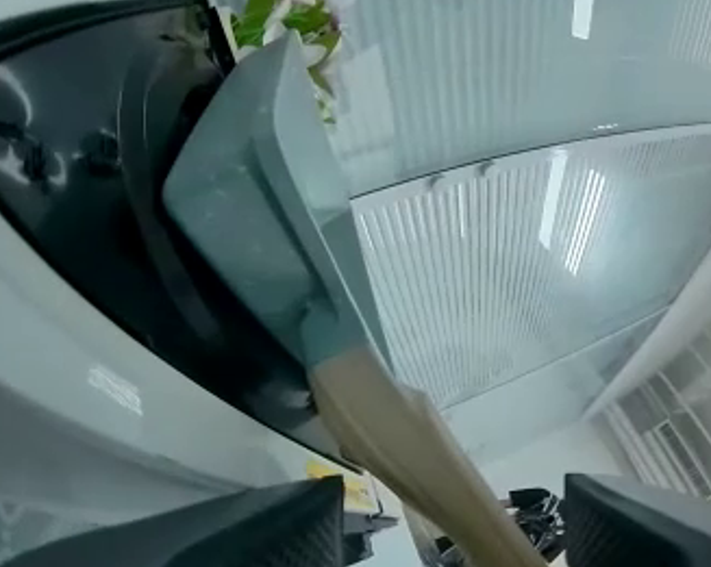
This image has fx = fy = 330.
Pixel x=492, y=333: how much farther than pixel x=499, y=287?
165 millimeters
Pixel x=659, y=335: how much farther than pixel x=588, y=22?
1142 millimeters
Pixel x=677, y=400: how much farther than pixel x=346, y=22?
1756 millimeters
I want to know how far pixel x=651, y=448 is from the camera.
2091 millimeters
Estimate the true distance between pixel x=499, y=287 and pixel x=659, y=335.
1750 millimeters
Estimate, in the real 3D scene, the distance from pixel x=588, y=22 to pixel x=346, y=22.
381 millimeters
